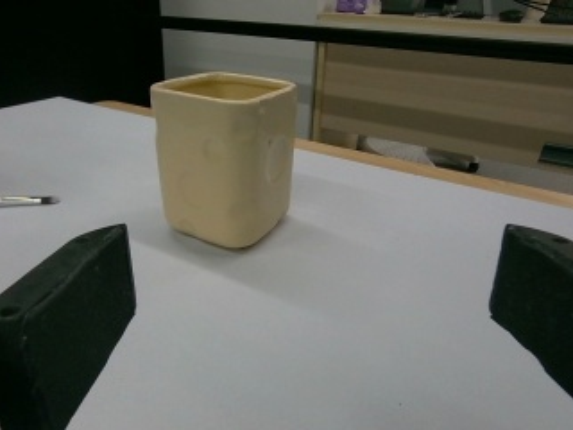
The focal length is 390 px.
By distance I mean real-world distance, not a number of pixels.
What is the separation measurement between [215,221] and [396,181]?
8.60 inches

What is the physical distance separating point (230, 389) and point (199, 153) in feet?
0.459

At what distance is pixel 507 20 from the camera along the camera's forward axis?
125.3 cm

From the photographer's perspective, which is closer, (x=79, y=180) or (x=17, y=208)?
(x=17, y=208)

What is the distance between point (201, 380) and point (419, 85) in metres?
1.382

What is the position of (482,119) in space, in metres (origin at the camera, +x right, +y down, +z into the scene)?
(0.656, -0.321, 1.314)

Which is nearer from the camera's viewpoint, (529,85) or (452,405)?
(452,405)

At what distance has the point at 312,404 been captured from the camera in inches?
6.97

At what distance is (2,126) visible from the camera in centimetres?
51.1

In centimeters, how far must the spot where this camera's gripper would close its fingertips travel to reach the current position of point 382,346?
12.4

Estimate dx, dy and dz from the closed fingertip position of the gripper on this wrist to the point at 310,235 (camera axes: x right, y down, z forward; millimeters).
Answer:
(13, 10, 193)

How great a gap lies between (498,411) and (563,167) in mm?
1358

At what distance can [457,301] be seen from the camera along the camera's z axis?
9.62 inches

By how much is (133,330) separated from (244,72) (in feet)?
5.081

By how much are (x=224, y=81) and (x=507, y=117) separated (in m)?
1.256

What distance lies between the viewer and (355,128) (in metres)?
1.547

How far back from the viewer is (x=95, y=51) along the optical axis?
1.453 meters

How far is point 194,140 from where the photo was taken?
0.797 feet

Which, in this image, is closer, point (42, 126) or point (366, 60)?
point (42, 126)

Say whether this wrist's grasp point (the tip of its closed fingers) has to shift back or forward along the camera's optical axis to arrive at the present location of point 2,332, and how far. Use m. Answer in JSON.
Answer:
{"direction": "back", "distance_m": 0.059}

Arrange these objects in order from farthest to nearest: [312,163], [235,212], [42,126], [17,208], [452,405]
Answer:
[42,126], [312,163], [17,208], [235,212], [452,405]

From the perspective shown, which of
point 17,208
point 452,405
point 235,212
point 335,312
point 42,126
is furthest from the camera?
point 42,126

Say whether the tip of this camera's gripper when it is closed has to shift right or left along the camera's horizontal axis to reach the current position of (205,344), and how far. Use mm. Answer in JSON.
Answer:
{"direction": "left", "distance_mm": 49}

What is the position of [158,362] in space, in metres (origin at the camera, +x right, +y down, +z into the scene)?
(-0.064, 0.074, 0.192)

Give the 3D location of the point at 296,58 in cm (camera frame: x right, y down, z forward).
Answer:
(3.7, -60.2, 149.2)

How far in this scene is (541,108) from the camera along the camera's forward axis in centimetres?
121.5

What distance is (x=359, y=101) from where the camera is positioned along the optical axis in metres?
1.487
